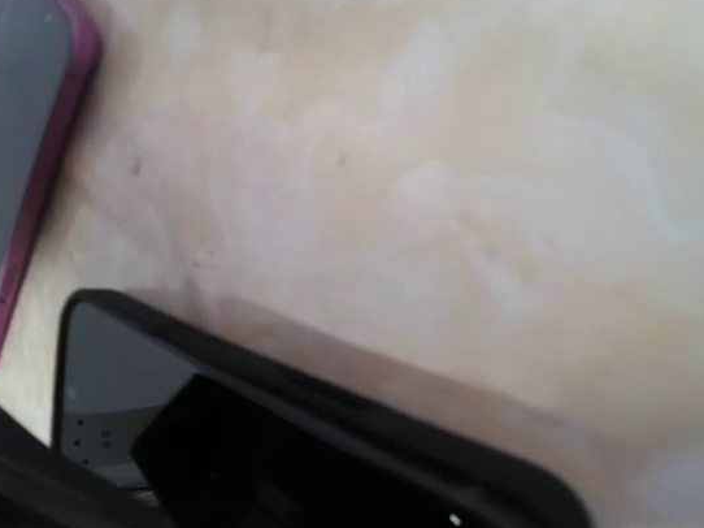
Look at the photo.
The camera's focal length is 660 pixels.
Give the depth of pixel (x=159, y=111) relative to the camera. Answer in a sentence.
I'd estimate 16.7 centimetres.
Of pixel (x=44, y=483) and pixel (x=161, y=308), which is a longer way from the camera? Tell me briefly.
Looks like pixel (x=161, y=308).
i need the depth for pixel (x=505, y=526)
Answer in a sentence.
Its depth is about 8.4 centimetres.
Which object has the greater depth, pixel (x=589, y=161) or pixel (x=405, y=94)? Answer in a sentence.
Pixel (x=405, y=94) sits farther back.
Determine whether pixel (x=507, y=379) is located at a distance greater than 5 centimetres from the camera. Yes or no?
Yes
